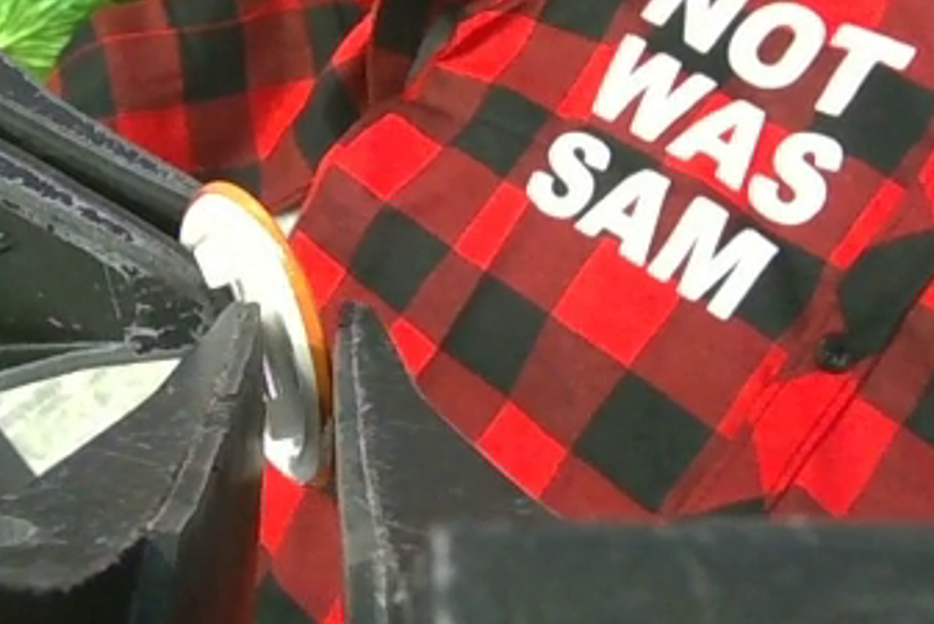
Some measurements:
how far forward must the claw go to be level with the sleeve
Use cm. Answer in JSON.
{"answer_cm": 33.3}
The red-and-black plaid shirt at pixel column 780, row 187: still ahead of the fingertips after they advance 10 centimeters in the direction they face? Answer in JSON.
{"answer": true}
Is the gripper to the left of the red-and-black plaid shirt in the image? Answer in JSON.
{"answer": true}
